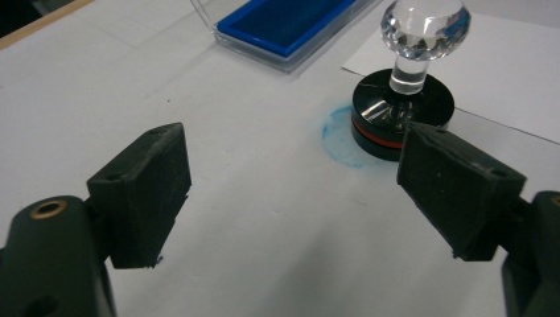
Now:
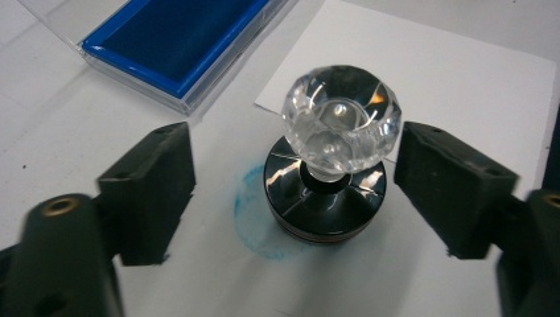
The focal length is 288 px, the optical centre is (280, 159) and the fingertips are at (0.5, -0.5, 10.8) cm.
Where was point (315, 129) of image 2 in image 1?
[405, 33]
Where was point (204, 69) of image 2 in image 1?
[305, 39]
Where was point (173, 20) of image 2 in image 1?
[283, 11]
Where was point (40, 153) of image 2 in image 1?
[179, 93]
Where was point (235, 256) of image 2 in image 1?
[322, 163]
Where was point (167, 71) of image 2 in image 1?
[277, 41]
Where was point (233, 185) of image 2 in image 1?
[322, 118]
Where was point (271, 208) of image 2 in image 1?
[353, 132]
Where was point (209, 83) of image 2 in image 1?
[307, 53]
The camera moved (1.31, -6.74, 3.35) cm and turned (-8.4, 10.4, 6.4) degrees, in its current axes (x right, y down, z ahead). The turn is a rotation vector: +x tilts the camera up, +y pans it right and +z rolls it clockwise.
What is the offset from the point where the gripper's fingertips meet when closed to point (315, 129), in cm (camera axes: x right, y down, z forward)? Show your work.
Match in image 1: (405, 33)
Lens distortion: small
Corrected for the turn = (405, 33) rotated by (8.4, -10.4, -6.4) degrees = (337, -23)
Disparity in y = -23 − 129 = -152 px
Pixels from centre = -23 − 159 = -182 px
Depth = (focal length × move down − pixels from centre × move ahead) ÷ disparity = (288 × (-6.74) − (-182) × 3.35) ÷ (-152) = (-1941.12 − (-609.7)) ÷ (-152) = -1331.42 ÷ (-152) = 8.8 cm
Right of the camera = (x − centre x) × depth ÷ focal length = (315 − 280) × 8.8 ÷ 288 = 1.1 cm
Down from the camera = (y − centre y) × depth ÷ focal length = (129 − 159) × 8.8 ÷ 288 = -0.9 cm
From the fingertips = (right, down, depth) − fingertips = (1.1, -0.9, 8.8) − (0.5, -0.5, 10.8) = (0.6, -0.4, -2.0) cm
Between the fingers? maybe
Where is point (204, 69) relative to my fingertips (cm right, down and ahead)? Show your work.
Match in image 1: (305, 39)
Lens distortion: small
Corrected for the turn = (305, 39) rotated by (8.4, -10.4, -6.4) degrees = (235, -14)
Disparity in y = -14 − 69 = -83 px
Pixels from centre = -14 − 159 = -173 px
Depth = (focal length × move down − pixels from centre × move ahead) ÷ disparity = (288 × (-6.74) − (-173) × 3.35) ÷ (-83) = (-1941.12 − (-579.55)) ÷ (-83) = -1361.57 ÷ (-83) = 16.4 cm
Right of the camera = (x − centre x) × depth ÷ focal length = (204 − 280) × 16.4 ÷ 288 = -4.3 cm
Down from the camera = (y − centre y) × depth ÷ focal length = (69 − 159) × 16.4 ÷ 288 = -5.1 cm
From the fingertips = (right, down, depth) − fingertips = (-4.3, -5.1, 16.4) − (0.5, -0.5, 10.8) = (-4.8, -4.6, 5.6) cm
Between the fingers? no
